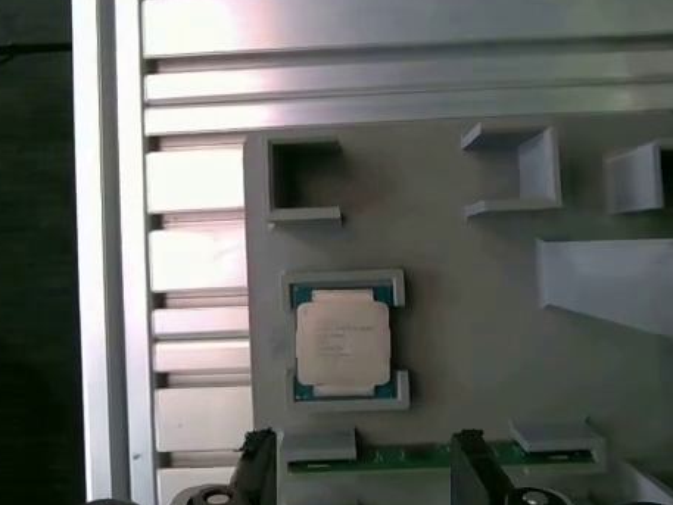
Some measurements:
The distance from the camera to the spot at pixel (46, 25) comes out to 45.2 inches.
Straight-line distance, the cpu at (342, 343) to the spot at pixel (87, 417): 5.4 inches.
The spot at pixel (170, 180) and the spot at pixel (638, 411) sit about 10.1 inches from each other.
